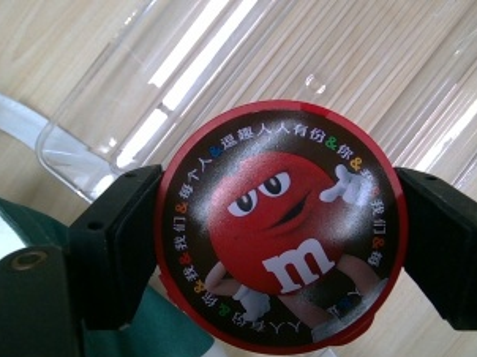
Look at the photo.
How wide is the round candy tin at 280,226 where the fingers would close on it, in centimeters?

Around 6.6 centimeters across.

